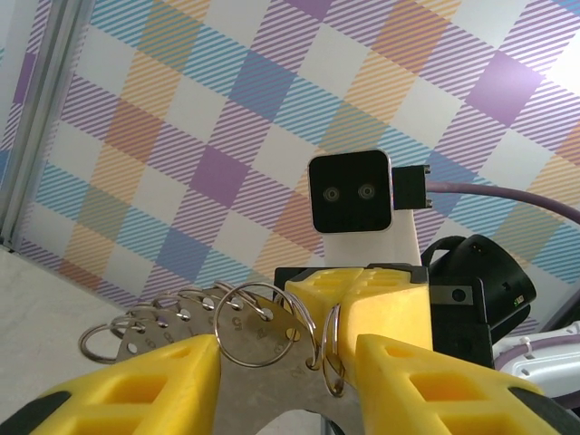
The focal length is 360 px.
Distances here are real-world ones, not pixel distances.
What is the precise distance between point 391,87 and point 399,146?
0.10 meters

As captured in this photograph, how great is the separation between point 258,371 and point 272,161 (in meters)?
0.55

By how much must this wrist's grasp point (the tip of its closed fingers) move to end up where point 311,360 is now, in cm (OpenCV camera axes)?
(0.7, 0.5, 0.8)

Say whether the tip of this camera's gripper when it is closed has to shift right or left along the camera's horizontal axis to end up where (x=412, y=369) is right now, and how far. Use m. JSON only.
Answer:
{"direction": "right", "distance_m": 0.025}

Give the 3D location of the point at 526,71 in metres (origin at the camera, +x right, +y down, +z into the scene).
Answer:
(0.382, -0.233, 0.555)

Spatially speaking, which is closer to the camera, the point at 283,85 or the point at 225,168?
the point at 283,85

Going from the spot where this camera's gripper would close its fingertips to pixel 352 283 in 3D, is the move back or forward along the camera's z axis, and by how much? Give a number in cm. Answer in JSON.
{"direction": "forward", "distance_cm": 3.2}

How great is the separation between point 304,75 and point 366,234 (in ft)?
1.56

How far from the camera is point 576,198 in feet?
1.97

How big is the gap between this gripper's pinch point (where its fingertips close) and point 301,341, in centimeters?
1.2

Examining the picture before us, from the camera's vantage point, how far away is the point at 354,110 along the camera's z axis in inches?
23.44

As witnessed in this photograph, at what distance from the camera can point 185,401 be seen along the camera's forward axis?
0.210ft

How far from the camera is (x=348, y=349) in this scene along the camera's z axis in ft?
0.30

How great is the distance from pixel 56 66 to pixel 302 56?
0.42m

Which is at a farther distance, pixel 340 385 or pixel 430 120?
pixel 430 120

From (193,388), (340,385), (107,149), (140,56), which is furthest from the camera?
(107,149)

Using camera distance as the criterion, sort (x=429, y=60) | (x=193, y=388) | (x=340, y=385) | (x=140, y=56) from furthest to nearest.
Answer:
1. (x=140, y=56)
2. (x=429, y=60)
3. (x=340, y=385)
4. (x=193, y=388)

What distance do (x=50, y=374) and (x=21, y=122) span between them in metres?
0.43

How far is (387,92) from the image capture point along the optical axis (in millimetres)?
583

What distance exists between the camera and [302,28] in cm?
56.9

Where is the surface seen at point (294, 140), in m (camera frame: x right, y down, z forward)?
(0.018, -0.137, 0.619)

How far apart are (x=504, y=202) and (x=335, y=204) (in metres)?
0.56

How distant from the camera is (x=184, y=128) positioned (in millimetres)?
632

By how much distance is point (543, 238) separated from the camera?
625mm

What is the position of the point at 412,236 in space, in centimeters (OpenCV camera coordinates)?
(6.7, 1.0, 18.5)

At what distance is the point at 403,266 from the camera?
5.93 inches
